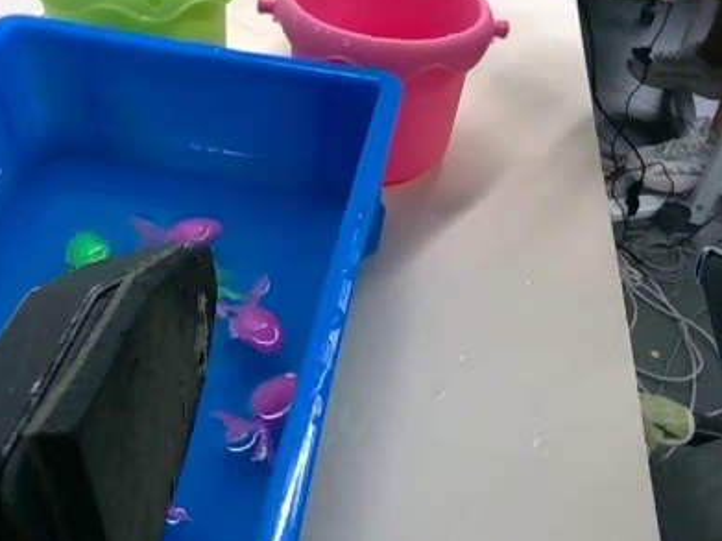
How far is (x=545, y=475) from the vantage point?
267mm

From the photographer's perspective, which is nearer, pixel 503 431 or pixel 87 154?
pixel 503 431

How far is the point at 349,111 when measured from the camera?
13.24 inches

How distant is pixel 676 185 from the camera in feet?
4.863

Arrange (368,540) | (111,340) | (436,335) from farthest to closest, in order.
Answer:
(436,335) → (368,540) → (111,340)

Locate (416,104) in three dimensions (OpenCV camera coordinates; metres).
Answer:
(0.028, -0.082, 0.359)

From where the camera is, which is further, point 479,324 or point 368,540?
point 479,324

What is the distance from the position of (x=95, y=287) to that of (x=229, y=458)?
7.27 inches

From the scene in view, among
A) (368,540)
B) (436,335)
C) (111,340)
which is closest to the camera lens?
(111,340)

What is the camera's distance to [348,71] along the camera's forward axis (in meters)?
0.331

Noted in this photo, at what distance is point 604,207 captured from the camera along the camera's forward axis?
399 mm

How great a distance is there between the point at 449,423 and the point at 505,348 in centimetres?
5.3

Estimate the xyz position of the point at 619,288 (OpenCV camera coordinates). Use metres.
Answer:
(0.130, 0.009, 0.356)

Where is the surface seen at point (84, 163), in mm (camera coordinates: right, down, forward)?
(-135, -52, 371)

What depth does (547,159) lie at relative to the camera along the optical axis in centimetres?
42.3

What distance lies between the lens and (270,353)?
0.282m

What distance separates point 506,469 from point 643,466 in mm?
56

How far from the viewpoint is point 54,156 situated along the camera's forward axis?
1.209 ft

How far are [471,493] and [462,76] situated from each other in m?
0.211

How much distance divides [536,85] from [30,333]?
1.418 ft

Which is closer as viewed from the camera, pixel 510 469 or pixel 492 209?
pixel 510 469

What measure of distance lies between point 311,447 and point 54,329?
123 millimetres

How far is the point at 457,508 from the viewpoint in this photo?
252 millimetres
